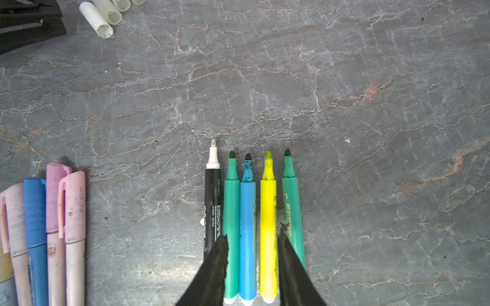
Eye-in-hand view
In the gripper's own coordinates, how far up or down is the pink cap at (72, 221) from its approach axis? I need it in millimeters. 36mm down
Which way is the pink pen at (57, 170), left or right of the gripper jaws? left
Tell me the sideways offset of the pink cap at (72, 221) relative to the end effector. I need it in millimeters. 156mm left
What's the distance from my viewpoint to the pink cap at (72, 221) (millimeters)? 152mm
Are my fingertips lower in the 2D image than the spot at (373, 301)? no
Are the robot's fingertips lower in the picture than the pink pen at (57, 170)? yes
